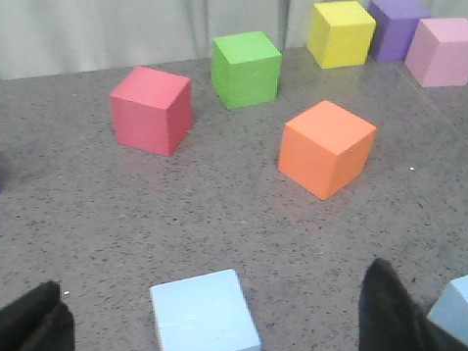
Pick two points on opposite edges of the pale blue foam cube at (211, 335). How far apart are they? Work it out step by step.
Physical span ≈ 5.9 cm
Endpoints: (160, 347), (254, 326)
Span in the image = √((254 − 160)² + (347 − 326)²) = 96 px
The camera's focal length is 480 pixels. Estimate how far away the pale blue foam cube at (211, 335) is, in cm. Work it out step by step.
Depth = focal length × physical span / span in the image = 480 × 5.9 / 96 = 29.5 cm
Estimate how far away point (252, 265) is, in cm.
40.8
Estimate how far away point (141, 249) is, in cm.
41.5
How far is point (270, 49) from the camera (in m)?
0.54
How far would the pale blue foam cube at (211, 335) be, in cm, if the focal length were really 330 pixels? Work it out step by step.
Depth = focal length × physical span / span in the image = 330 × 5.9 / 96 = 20.3 cm
